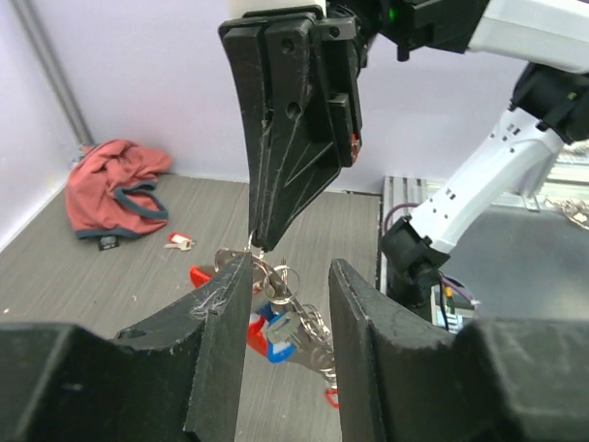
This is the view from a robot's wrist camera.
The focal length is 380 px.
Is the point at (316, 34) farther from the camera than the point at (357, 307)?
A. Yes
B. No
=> A
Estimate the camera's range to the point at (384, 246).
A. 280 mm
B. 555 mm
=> B
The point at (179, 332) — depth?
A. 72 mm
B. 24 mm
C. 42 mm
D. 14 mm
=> A
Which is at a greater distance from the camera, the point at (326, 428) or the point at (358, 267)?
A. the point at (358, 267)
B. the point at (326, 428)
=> A
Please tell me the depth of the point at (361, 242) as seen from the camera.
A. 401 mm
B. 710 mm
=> B
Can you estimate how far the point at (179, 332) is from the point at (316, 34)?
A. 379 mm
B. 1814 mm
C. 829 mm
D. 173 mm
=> D
